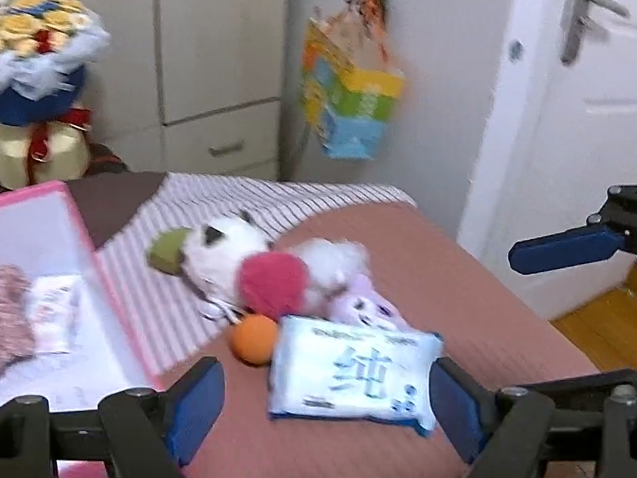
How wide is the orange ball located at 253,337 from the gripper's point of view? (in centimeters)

About 3.9cm across.

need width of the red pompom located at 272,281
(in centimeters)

roughly 5.5cm

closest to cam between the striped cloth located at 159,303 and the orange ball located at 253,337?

The orange ball, by the look of it.

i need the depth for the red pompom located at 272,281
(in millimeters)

It's roughly 402mm from the lens.

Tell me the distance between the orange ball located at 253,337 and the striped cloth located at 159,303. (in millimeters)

My estimate is 119mm.

